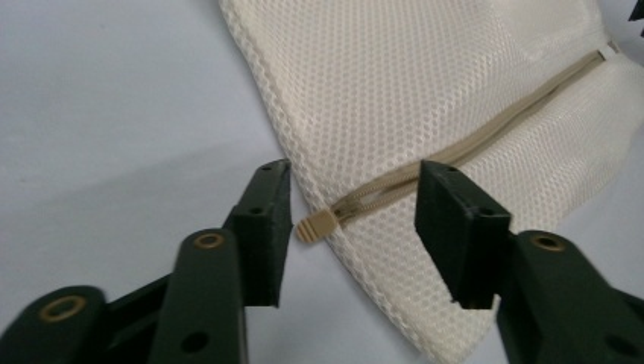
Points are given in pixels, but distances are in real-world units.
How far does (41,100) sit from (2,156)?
0.02 meters

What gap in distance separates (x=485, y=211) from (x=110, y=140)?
13.2 centimetres

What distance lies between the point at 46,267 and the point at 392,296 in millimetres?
135

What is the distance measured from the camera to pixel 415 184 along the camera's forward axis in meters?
0.18

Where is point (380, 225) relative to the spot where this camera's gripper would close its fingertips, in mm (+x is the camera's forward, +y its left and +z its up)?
(50, -19, -19)

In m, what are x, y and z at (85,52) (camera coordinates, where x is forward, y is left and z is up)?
(0.132, 0.096, 0.053)

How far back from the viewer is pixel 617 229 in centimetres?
24.9

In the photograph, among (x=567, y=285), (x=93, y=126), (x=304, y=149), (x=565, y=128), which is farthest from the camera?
(x=565, y=128)

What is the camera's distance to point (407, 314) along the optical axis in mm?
154

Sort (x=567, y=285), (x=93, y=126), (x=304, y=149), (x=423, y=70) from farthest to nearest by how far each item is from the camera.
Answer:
(x=423, y=70), (x=304, y=149), (x=93, y=126), (x=567, y=285)

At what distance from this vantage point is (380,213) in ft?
0.54

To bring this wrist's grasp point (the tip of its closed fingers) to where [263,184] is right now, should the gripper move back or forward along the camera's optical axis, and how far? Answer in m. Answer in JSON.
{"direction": "back", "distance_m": 0.021}

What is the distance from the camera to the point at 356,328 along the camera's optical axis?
5.74 inches

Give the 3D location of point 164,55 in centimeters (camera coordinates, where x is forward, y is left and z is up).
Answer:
(14.5, 7.0, 5.6)

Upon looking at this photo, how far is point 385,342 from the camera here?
0.491 ft

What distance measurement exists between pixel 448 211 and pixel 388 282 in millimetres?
82

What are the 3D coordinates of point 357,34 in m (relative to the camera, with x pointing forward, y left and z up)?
(0.191, -0.021, 0.086)

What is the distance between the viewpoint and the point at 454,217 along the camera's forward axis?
80 millimetres

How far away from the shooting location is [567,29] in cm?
29.9

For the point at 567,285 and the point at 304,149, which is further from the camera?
the point at 304,149

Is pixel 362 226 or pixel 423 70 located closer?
pixel 362 226

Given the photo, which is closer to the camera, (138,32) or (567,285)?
(567,285)

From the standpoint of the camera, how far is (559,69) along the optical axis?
0.28 meters

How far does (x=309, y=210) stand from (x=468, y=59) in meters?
0.16

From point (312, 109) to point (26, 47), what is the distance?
0.12 metres

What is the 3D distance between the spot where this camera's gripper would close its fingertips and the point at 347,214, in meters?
0.05

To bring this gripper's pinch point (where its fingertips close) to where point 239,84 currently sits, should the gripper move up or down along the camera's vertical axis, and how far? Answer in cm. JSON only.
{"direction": "up", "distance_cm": 4.8}
